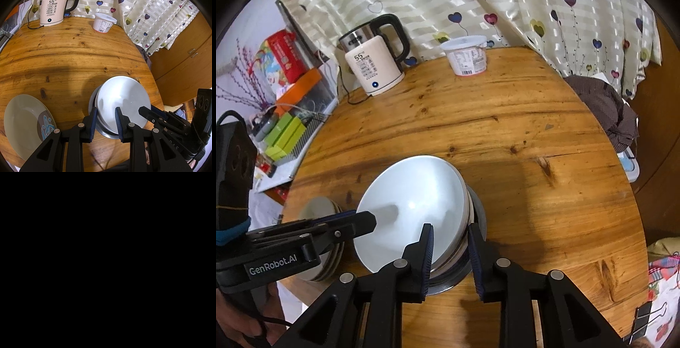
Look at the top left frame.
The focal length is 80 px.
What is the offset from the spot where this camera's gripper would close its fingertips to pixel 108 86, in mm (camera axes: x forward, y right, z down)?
(21, 6, -40)

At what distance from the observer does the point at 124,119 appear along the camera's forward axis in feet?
0.30

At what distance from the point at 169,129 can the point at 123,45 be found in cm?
40.6

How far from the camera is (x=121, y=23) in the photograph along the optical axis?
1.520ft

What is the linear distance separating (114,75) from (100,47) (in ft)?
0.43

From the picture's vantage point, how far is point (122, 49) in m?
0.34

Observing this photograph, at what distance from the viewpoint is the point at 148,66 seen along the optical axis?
0.71 m

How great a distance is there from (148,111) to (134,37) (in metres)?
0.89

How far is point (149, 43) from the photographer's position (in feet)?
2.44

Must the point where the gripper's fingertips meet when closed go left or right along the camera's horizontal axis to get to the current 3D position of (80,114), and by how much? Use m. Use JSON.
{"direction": "left", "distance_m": 0.056}

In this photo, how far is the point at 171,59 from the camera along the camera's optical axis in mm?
659

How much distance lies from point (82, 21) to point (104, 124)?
531mm

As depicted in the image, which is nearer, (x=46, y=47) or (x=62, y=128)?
(x=62, y=128)

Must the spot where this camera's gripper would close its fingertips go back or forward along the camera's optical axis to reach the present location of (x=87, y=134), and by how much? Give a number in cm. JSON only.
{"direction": "back", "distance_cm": 6.0}

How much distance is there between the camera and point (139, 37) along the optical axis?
2.386ft

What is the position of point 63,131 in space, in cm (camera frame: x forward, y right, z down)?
(6.7, -4.3, 4.5)

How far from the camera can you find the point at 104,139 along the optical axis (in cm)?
16.7

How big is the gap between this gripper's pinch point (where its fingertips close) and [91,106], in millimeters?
30

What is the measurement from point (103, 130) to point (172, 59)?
3.322ft

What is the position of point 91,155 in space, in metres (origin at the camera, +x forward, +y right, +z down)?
(0.139, -0.031, 0.155)

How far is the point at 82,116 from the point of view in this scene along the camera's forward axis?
6.80 inches

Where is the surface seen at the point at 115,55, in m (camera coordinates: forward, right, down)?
(0.302, 0.040, -0.130)

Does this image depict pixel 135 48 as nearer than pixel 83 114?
No

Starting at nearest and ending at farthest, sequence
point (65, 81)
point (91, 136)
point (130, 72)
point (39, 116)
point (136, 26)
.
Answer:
point (91, 136)
point (39, 116)
point (65, 81)
point (130, 72)
point (136, 26)

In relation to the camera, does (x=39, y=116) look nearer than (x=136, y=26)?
Yes

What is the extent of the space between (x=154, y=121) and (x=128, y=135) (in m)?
0.08

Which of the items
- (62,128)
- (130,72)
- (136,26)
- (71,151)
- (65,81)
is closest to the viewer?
(71,151)
